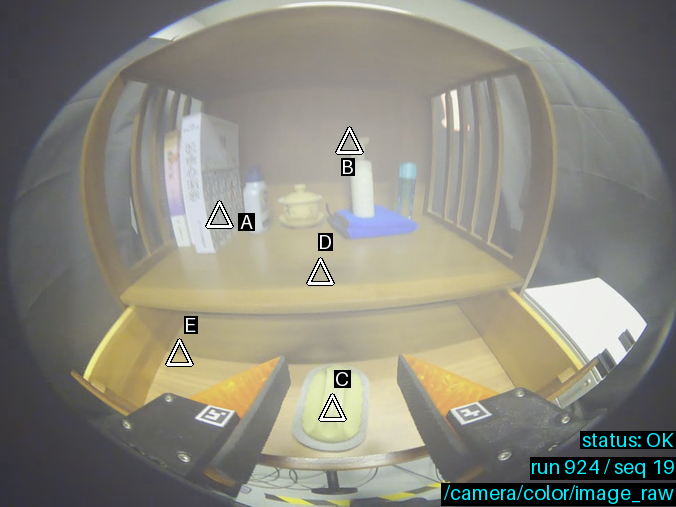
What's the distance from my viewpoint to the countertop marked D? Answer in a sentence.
The countertop marked D has a depth from the camera of 10.3 in.
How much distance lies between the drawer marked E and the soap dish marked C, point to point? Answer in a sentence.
The vector from the drawer marked E to the soap dish marked C has a length of 9.4 in.
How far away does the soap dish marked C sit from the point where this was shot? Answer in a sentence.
Looking through the camera, the soap dish marked C is about 6.2 in away.
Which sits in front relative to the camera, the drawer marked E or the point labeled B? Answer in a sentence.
Measured from the camera, the closer of the drawer marked E and the point labeled B is the drawer marked E.
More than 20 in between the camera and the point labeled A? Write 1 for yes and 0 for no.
0
